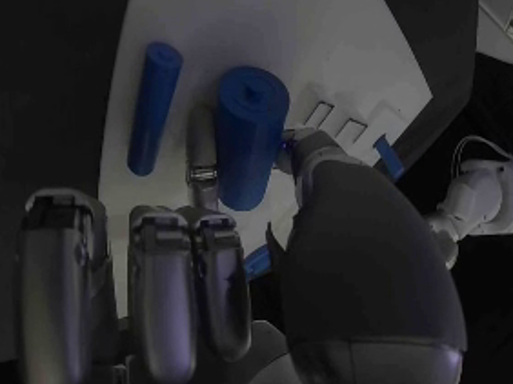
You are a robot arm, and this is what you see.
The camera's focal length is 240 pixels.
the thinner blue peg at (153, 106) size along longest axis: 5.1 cm
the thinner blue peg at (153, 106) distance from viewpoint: 8.8 cm
